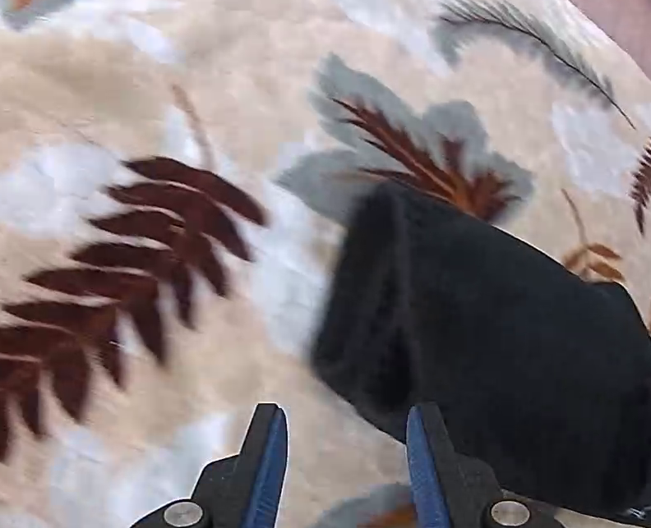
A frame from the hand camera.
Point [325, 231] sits 22.8 cm from the camera.
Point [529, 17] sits 36.5 cm from the camera.
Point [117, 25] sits 19.3 cm from the camera.
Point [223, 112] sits 21.4 cm from the camera.
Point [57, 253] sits 16.6 cm from the camera.
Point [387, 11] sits 28.2 cm from the camera.
